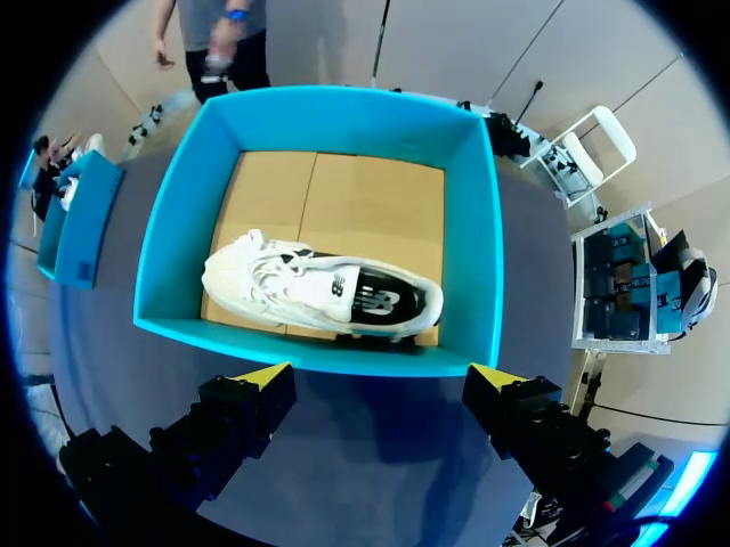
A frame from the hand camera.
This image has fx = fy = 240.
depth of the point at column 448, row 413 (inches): 12
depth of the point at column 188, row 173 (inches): 8
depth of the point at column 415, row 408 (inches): 12
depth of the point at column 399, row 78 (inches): 43
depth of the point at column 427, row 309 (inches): 8
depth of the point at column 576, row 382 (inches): 46
